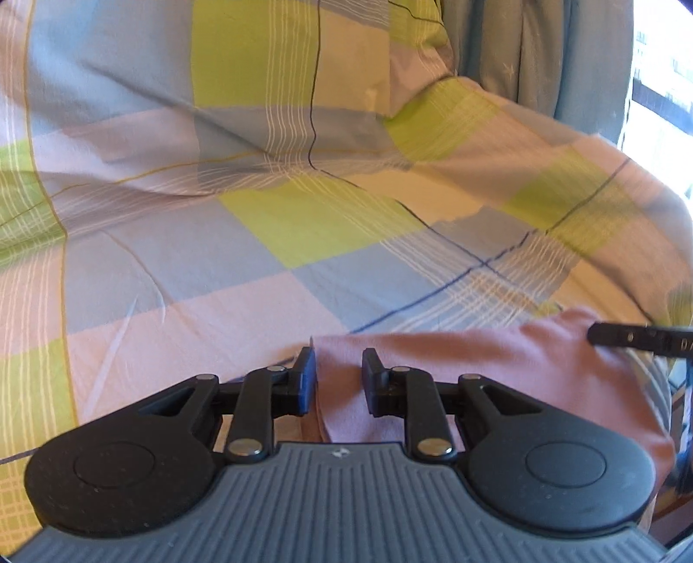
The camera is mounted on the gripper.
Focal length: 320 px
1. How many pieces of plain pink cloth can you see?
Just one
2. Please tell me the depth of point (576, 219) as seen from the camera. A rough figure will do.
Roughly 363 mm.
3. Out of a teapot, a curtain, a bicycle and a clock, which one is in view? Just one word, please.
Curtain
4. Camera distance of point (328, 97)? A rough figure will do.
Its depth is about 395 mm.
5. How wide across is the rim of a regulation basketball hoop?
A regulation basketball rim is 18 inches, or about 46 centimetres, across on the inside.
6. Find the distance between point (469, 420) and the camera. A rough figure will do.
77 mm, roughly.
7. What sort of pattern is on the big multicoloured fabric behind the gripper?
It has a checked pattern of coloured blocks crossed by thin lines.
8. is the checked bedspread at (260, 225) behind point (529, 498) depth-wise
Yes
